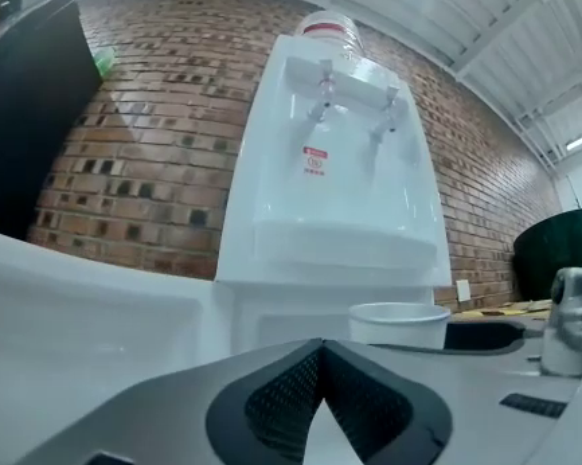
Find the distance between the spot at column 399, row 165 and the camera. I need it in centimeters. 29.5
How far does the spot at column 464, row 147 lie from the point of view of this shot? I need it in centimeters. 96.1
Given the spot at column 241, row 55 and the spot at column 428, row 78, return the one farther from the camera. spot at column 428, row 78
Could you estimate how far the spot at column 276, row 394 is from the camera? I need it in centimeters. 6.5
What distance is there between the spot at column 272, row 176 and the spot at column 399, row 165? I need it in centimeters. 21.4
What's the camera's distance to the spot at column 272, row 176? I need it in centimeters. 23.3
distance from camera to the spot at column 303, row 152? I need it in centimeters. 26.1
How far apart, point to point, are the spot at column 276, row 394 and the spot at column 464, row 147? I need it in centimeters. 155.1
